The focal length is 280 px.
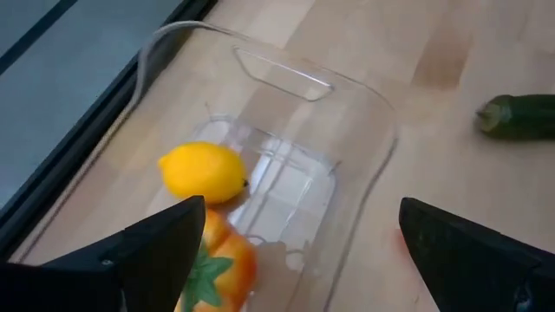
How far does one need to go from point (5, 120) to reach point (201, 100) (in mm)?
1391

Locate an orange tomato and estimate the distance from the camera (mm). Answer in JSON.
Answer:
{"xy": [224, 265], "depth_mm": 176}

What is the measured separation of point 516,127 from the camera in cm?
26.4

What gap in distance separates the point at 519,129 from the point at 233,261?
28.8 cm

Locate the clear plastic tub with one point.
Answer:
(364,113)

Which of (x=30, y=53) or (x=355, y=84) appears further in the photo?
(x=30, y=53)

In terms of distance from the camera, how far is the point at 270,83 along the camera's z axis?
301 millimetres

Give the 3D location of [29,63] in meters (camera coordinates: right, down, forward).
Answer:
(-1.140, -0.434, 1.267)

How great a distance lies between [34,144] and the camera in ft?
3.69

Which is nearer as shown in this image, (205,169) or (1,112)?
(205,169)

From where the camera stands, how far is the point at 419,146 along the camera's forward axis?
280 millimetres

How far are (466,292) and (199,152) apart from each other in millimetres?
188

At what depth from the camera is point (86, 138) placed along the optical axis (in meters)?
0.26

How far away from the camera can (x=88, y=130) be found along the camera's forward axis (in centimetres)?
26.4

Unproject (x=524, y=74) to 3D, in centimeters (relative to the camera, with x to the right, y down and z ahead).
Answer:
(27.4, -9.4, 31.1)

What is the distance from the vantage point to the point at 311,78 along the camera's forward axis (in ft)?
1.00

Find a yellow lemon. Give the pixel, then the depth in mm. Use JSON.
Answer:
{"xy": [204, 172], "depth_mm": 214}

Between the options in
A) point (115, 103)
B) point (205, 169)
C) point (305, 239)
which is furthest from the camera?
point (115, 103)

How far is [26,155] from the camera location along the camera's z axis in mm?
1098

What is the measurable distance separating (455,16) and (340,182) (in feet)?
0.86
